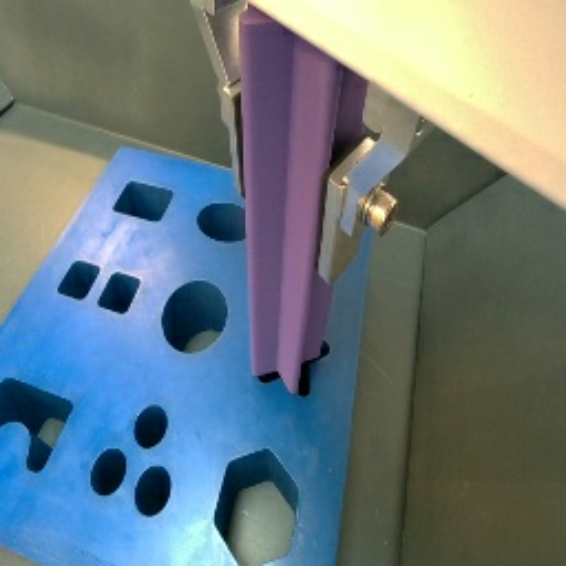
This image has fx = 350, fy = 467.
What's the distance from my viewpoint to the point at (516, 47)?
About 0.061m.
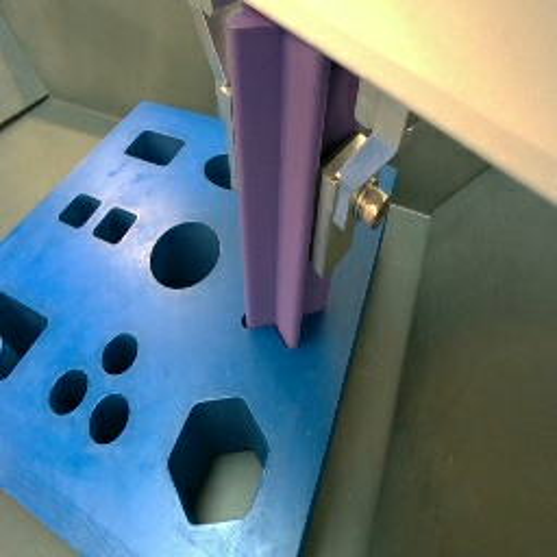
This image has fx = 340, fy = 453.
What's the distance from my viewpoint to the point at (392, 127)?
About 0.091m.
